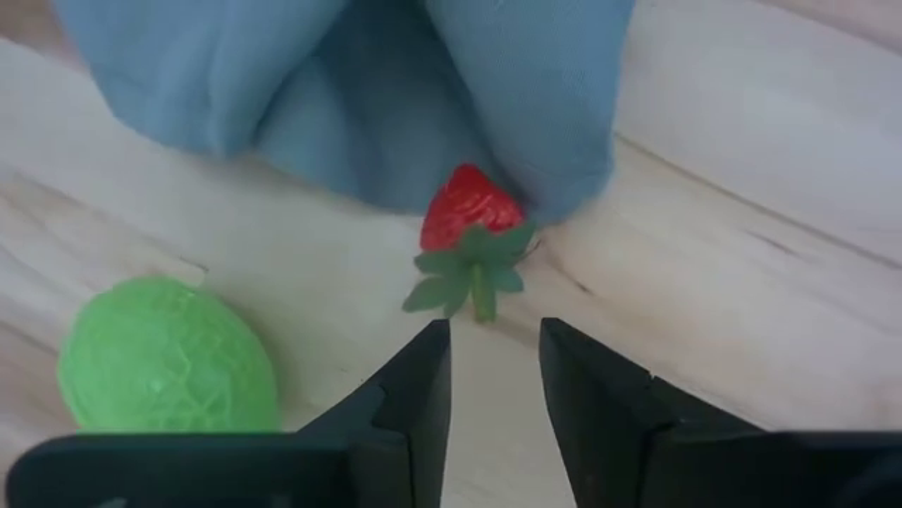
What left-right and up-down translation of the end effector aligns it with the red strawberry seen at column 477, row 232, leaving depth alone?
left 0.2in / up 0.7in
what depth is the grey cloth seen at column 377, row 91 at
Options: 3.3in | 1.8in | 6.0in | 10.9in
6.0in
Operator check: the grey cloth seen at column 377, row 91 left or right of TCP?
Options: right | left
left
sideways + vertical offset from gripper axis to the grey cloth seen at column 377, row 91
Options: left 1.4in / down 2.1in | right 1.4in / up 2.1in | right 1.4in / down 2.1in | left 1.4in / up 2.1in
left 1.4in / up 2.1in
